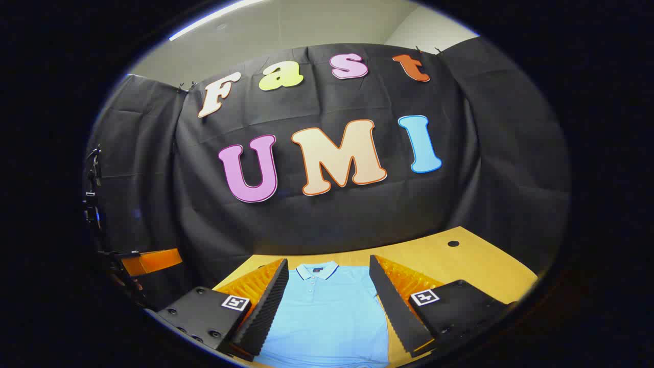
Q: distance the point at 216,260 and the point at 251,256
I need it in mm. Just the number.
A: 223
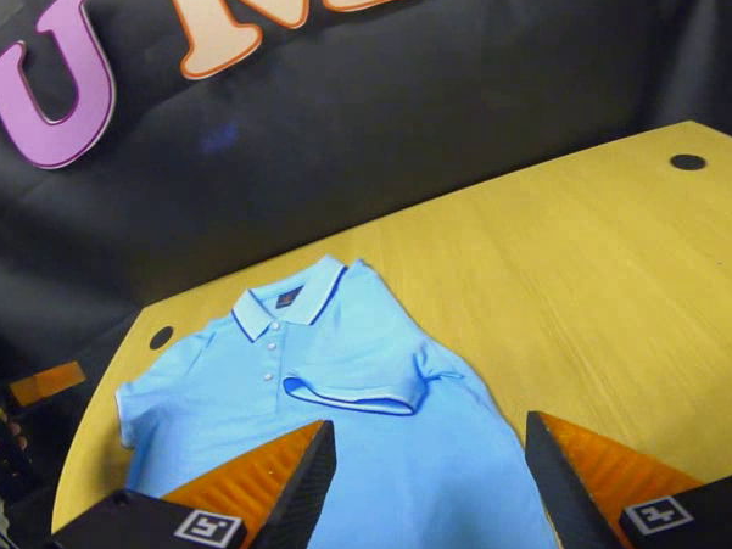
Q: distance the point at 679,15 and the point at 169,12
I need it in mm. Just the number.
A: 807
